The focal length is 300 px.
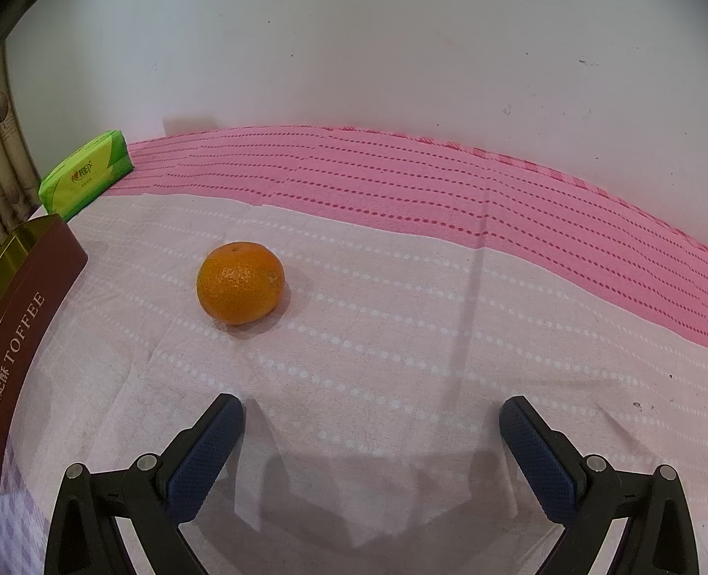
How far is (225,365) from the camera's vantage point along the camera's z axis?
124 millimetres

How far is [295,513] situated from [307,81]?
34.8cm

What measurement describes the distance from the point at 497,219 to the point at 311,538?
0.20 m

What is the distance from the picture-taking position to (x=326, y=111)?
0.930ft

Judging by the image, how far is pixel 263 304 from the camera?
129mm

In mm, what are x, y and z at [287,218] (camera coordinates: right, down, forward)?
(-43, -45, 188)

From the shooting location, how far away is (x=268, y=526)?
0.264ft

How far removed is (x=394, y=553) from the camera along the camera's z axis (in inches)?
2.88

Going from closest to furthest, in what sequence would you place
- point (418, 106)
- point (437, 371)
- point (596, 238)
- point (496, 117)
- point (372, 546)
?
point (372, 546)
point (437, 371)
point (596, 238)
point (496, 117)
point (418, 106)

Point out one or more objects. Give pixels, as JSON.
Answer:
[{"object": "tissue pack", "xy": [87, 172]}]

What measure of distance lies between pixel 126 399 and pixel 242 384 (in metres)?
0.07

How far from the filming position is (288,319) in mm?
139

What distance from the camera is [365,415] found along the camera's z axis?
108 millimetres

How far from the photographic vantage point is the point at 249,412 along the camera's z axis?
0.11 metres

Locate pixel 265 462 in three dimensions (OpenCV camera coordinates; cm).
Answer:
(-3.4, 6.5, 9.7)

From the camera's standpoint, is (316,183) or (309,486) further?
(316,183)

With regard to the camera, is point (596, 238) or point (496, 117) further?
point (496, 117)

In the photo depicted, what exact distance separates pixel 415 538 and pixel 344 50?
35.3cm
